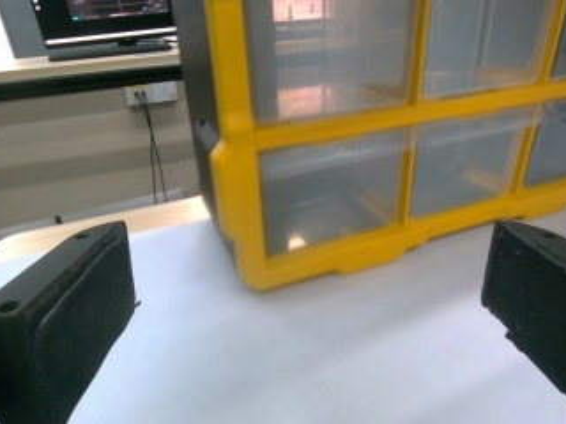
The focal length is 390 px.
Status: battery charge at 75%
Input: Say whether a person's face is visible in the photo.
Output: No, there is no face in view.
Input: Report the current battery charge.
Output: 75%
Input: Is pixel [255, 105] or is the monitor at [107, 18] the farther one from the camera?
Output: monitor at [107, 18]
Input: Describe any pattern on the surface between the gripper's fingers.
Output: It looks plain and pale, with no obvious pattern.
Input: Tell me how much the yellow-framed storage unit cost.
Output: Can't tell from the photo.
